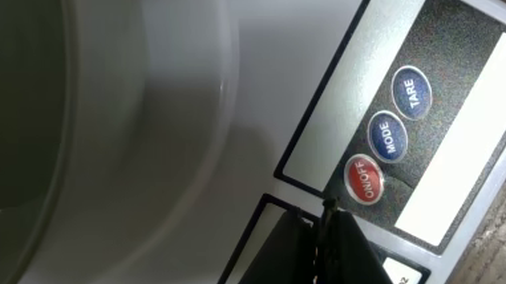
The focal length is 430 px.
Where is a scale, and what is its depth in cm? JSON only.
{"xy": [381, 73], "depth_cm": 12.1}
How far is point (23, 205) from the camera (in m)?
0.116
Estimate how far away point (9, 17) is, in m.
0.115
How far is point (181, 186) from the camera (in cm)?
11.4
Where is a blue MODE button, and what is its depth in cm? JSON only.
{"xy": [387, 130], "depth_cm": 12.4}
